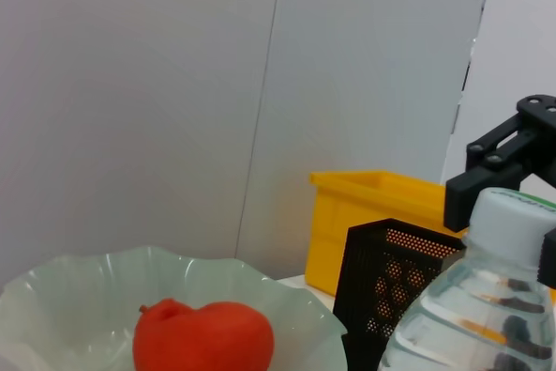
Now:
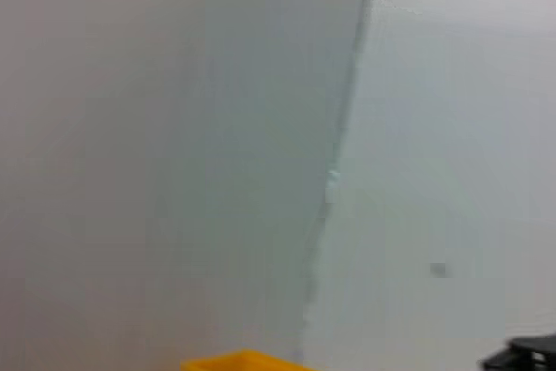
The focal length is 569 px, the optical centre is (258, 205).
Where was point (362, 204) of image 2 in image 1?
[526, 11]
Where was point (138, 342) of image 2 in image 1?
[258, 148]
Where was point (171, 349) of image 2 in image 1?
[294, 162]
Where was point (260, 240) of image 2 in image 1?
[397, 50]
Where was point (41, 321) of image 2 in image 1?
[155, 107]
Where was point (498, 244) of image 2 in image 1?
out of view
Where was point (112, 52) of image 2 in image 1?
out of view
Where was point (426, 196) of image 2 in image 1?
out of view
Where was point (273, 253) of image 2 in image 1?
[411, 67]
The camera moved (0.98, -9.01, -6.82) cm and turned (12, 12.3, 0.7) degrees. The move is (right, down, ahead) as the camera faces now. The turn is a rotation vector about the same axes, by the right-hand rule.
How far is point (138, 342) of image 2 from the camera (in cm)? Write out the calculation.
In image 1: (258, 148)
Lens distortion: small
With the camera's turn undone = (258, 148) rotated by (-12, -12.3, -0.7) degrees = (133, 269)
Parallax in y = 269 - 342 = -73 px
Pixels from centre = 269 - 205 = 64 px
Depth = (focal length * move down - pixels from centre * move ahead) / parallax = (569 * (-9.01) - 64 * (-6.82)) / (-73) = (-5126.69 - (-436.48)) / (-73) = -4690.21 / (-73) = 64.2 cm
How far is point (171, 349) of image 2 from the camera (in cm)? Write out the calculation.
In image 1: (294, 162)
Lens distortion: small
With the camera's turn undone = (294, 162) rotated by (-12, -12.3, -0.7) degrees = (171, 283)
Parallax in y = 283 - 349 = -66 px
Pixels from centre = 283 - 205 = 78 px
Depth = (focal length * move down - pixels from centre * move ahead) / parallax = (569 * (-9.01) - 78 * (-6.82)) / (-66) = (-5126.69 - (-531.96)) / (-66) = -4594.73 / (-66) = 69.6 cm
